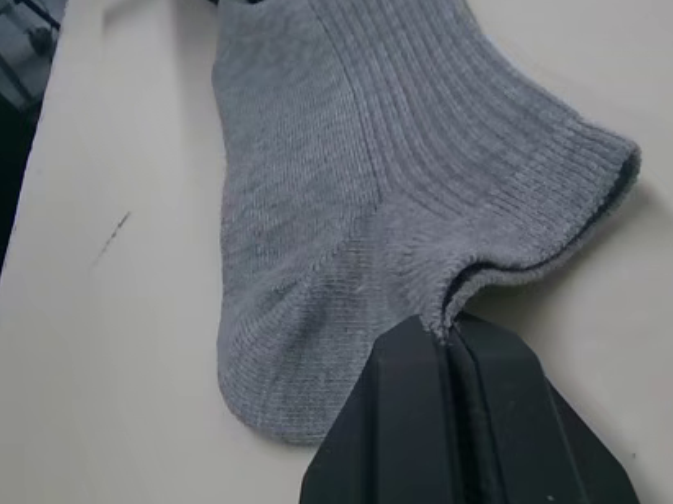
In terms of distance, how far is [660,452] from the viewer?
9.0 centimetres

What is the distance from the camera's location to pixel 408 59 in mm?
151

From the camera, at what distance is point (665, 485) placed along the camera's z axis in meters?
0.087

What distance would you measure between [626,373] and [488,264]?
0.028m

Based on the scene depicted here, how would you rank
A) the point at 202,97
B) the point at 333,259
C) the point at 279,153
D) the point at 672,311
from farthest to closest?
the point at 202,97 > the point at 279,153 > the point at 333,259 > the point at 672,311

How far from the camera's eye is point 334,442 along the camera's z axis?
70mm

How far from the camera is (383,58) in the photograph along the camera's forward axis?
15.6 cm

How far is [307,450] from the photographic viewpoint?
4.57 inches

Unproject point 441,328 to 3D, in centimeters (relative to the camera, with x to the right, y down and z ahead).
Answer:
(1.5, 1.1, 9.2)

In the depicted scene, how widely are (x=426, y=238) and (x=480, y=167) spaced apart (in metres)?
0.020

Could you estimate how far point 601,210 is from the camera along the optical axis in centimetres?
10.7

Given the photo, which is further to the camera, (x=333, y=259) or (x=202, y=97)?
(x=202, y=97)

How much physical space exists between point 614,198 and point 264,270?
0.073 meters

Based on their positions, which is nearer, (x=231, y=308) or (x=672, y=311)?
(x=672, y=311)

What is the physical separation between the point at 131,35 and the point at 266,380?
0.191 m

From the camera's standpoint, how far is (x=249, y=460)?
0.407 ft

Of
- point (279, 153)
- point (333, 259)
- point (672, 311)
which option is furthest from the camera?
point (279, 153)

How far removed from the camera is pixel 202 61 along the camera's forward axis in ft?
0.733

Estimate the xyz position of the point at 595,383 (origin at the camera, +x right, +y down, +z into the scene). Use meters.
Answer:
(0.041, 0.021, 0.099)

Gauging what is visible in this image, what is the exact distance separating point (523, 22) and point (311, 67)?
0.181 ft

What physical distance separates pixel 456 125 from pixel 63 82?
19.4 cm

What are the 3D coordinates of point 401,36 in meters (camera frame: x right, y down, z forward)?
(0.016, -0.052, 0.156)

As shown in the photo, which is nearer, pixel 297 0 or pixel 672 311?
pixel 672 311
